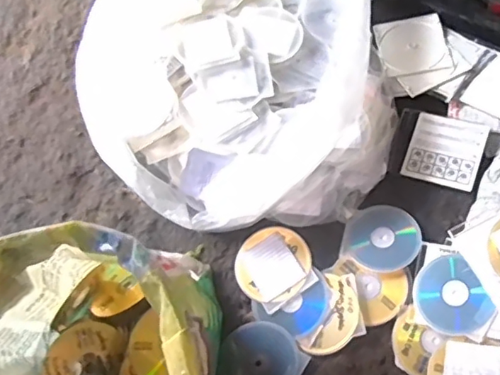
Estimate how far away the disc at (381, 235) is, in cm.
87.2
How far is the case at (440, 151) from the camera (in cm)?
93.3
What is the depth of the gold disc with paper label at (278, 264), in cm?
86.4
